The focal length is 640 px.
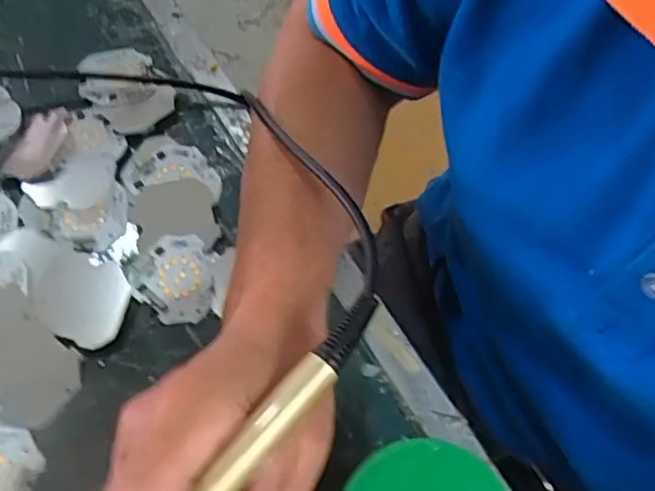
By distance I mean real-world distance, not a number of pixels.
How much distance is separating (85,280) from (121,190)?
5.9 cm

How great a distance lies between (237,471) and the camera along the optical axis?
0.204m

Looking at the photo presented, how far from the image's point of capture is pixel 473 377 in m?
0.437

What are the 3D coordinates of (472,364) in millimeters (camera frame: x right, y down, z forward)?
(98, 81, 434)

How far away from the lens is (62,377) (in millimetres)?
322

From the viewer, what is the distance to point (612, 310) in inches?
10.19

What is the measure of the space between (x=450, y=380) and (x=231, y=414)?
0.899 ft

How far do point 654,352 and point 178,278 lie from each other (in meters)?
0.233

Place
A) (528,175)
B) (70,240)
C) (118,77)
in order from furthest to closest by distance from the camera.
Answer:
(118,77)
(70,240)
(528,175)

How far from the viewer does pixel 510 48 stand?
260 millimetres

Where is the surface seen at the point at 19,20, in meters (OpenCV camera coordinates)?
(-0.209, -0.152, 0.431)

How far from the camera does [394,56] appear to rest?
328 mm

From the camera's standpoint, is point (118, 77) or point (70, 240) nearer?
point (70, 240)

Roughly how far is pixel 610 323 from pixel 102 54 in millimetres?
345

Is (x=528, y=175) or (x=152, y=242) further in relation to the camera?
(x=152, y=242)

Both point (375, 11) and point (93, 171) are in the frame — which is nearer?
point (375, 11)

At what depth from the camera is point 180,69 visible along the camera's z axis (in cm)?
41.8

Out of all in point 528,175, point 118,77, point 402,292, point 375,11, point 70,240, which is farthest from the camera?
point 402,292

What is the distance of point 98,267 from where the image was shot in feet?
1.136

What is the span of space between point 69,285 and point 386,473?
19.7 centimetres

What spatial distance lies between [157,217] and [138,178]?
0.027m

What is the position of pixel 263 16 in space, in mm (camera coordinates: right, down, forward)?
(-144, -517, 1439)

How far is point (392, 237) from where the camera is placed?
510 millimetres
